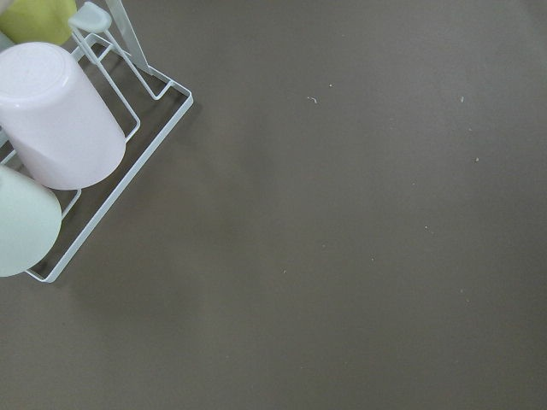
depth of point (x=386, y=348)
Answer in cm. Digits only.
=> 36.5
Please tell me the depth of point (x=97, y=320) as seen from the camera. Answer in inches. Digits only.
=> 14.0
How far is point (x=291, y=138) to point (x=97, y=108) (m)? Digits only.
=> 0.198
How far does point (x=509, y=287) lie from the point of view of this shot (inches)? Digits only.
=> 15.2
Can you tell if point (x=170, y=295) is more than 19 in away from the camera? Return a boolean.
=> False
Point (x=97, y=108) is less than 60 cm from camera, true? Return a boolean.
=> True
